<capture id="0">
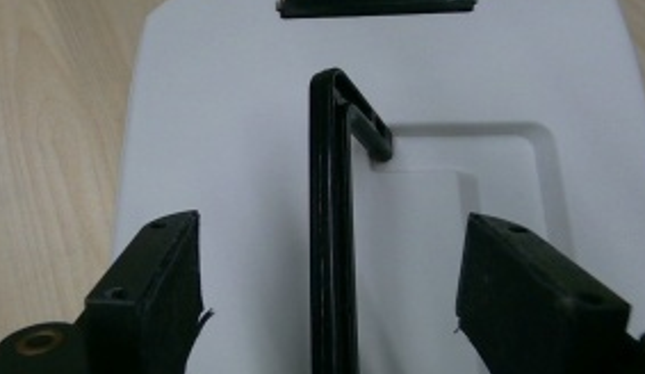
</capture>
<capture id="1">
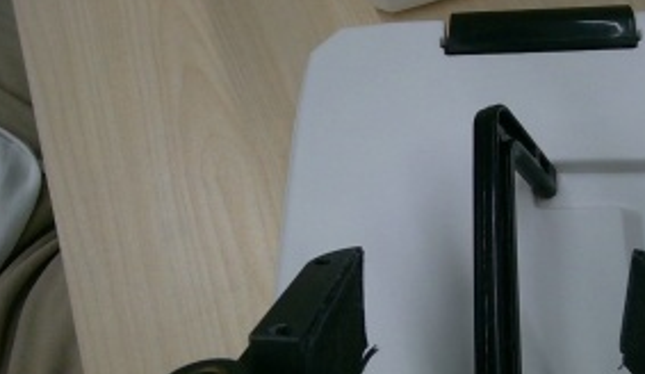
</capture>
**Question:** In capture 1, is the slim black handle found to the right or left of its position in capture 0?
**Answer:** Right

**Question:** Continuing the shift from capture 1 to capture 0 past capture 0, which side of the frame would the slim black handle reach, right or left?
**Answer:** Left

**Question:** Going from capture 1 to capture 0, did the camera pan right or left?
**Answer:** Right

